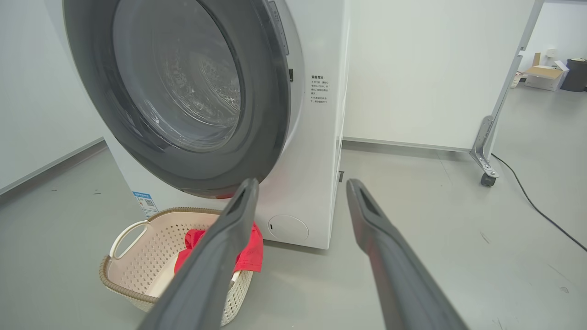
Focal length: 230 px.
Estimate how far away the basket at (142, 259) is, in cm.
46.0
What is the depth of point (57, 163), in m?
0.921
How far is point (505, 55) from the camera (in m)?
0.678
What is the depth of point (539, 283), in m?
0.501
